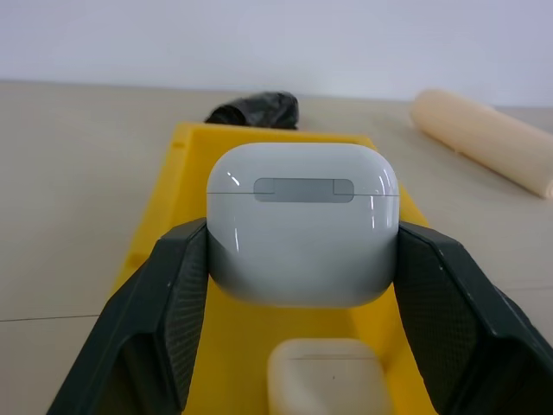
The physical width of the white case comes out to 5.0 centimetres.
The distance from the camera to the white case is 8.5 centimetres.
